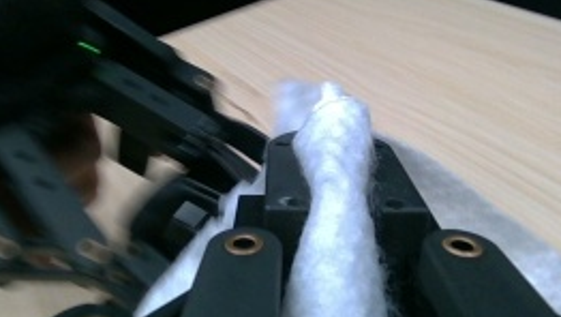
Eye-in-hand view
Between the spot at (7, 178) and the bunched white wet wipe near (339, 232), the one lying at greater depth is the spot at (7, 178).
Ranking the spot at (373, 16) and the spot at (105, 247) by depth, the farther comes out as the spot at (373, 16).
Between the spot at (41, 236) and the spot at (200, 86), the one that lies farther from the camera is the spot at (200, 86).
From the lens, the spot at (489, 48) is about forty-four centimetres away.
Measured in 3D, the distance from the bunched white wet wipe near (339, 232) to the spot at (489, 48) is forty-three centimetres.
The spot at (249, 63) has a depth from the camera of forty-five centimetres.
The real-world distance between the spot at (41, 236) and the spot at (200, 86) is approximately seven centimetres.
